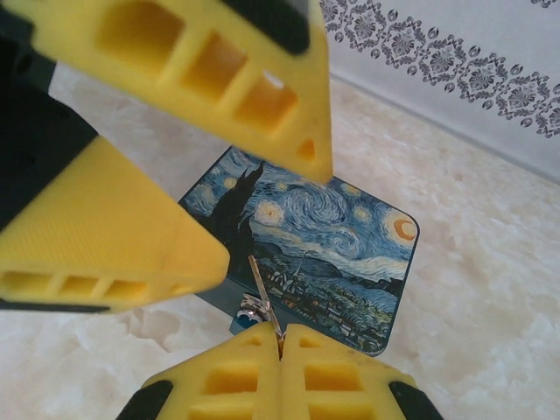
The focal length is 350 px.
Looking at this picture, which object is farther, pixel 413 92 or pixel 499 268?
pixel 413 92

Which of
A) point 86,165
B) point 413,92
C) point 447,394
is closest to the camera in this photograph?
point 86,165

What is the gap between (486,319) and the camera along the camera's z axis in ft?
1.102

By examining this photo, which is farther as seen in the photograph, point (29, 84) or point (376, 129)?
point (376, 129)

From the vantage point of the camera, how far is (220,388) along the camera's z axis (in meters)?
0.074

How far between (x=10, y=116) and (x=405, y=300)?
325 millimetres

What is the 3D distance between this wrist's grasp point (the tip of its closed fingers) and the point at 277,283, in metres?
0.138

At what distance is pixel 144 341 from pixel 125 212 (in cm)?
19.7

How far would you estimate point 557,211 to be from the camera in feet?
1.492

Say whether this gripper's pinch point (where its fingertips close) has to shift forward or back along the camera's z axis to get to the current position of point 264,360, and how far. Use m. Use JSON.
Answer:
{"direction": "back", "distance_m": 0.021}

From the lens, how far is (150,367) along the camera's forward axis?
25.3 cm

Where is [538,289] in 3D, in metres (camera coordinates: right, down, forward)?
(0.282, 0.082, 0.372)

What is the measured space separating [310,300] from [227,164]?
0.419 ft

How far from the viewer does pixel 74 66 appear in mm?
47

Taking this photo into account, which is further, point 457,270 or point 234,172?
point 457,270

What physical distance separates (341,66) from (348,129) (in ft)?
0.472

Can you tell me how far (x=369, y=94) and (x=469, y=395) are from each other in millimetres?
427

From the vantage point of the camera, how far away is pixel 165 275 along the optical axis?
0.098 metres

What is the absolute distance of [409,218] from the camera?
28.8cm

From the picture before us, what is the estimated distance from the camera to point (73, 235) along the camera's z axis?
88 millimetres

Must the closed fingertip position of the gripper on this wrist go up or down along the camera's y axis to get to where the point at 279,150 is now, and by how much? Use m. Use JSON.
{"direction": "up", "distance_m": 0.048}

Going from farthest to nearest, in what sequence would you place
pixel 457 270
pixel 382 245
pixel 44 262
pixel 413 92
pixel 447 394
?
pixel 413 92 → pixel 457 270 → pixel 447 394 → pixel 382 245 → pixel 44 262

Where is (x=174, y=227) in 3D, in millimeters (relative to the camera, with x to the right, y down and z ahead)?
(-34, 4, 110)

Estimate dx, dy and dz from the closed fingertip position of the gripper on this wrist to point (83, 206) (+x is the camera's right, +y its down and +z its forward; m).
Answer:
(-0.055, -0.037, 0.001)

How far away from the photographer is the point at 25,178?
3.46 inches

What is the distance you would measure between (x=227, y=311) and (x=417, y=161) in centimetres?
32.0

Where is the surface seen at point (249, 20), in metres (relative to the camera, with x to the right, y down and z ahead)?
(-0.004, -0.027, 0.047)
